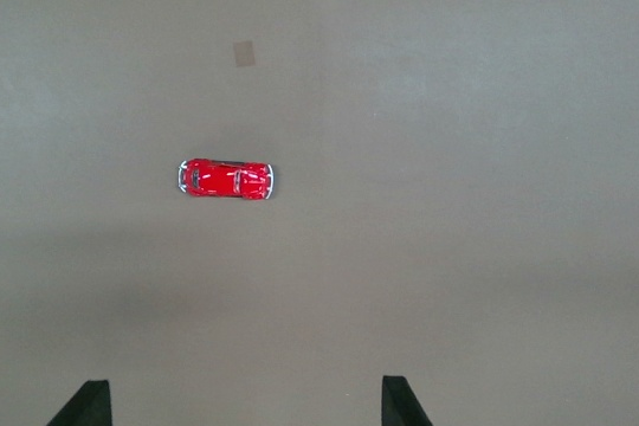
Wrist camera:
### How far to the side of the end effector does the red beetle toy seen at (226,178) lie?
5.3 centimetres left.

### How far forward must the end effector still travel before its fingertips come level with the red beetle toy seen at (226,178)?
40.0 centimetres.

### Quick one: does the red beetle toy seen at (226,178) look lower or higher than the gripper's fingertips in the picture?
Higher.

